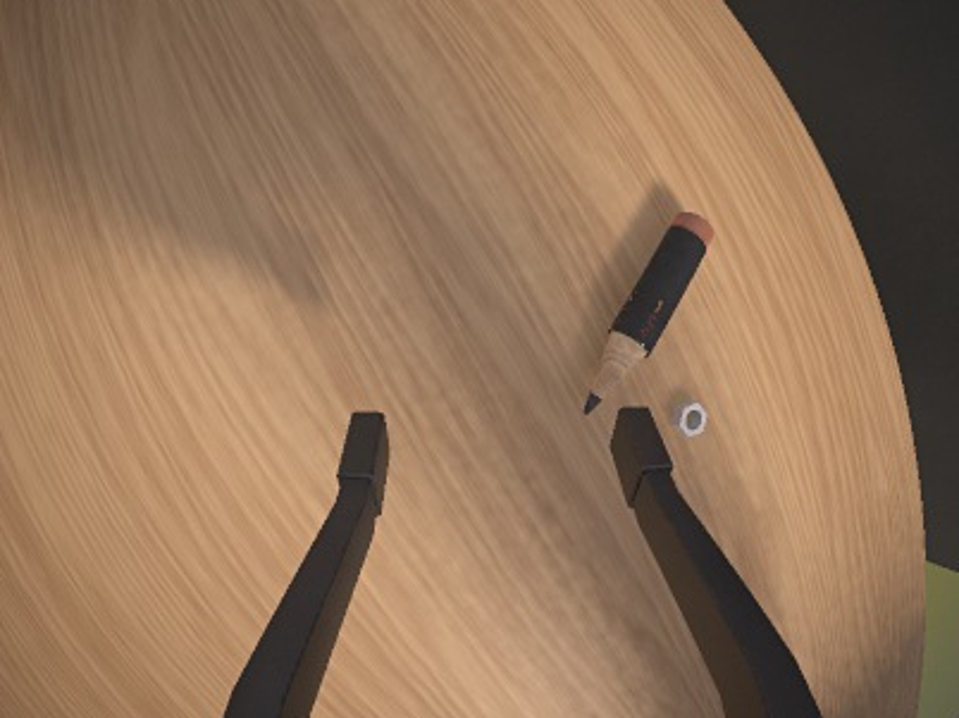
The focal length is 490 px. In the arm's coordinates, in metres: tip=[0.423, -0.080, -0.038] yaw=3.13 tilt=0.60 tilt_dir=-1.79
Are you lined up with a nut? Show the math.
Nut: at (695, 418)
Spot straight below the gripper: (473, 409)
Error right in the image ≈ 0.095 m
Error up in the image ≈ -0.009 m
Image right, in the arm's axes = (cos(yaw), sin(yaw)) = (cos(3.13), sin(3.13)) = (-1.000, 0.012)
Image up, in the arm's axes = (-sin(yaw), cos(yaw)) = (-0.012, -1.000)
Move = error right × image right + error up × image up = 0.095 × (-1.000, 0.012) + (-0.009) × (-0.012, -1.000) = (-0.095, 0.010) m
Goal = tip + move = (0.423, -0.080) + (-0.095, 0.010) = (0.328, -0.070) m
Distance to move = √((-0.095)² + 0.010²) = 0.096 m
Lined up (within 0.02 m)? 0.096 ≥ 0.02, so no
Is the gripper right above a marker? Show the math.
Marker: at (652, 301)
Spot straight below the gripper: (473, 409)
Error right in the image ≈ 0.065 m
Error up in the image ≈ 0.039 m
Image right, in the arm's axes = (cos(yaw), sin(yaw)) = (cos(3.13), sin(3.13)) = (-1.000, 0.012)
Image up, in the arm's axes = (-sin(yaw), cos(yaw)) = (-0.012, -1.000)
Move = error right × image right + error up × image up = 0.065 × (-1.000, 0.012) + 0.039 × (-0.012, -1.000) = (-0.065, -0.038) m
Goal = tip + move = (0.423, -0.080) + (-0.065, -0.038) = (0.358, -0.118) m
Distance to move = √((-0.065)² + (-0.038)²) = 0.075 m
Lined up (within 0.02 m)? 0.075 ≥ 0.02, so no
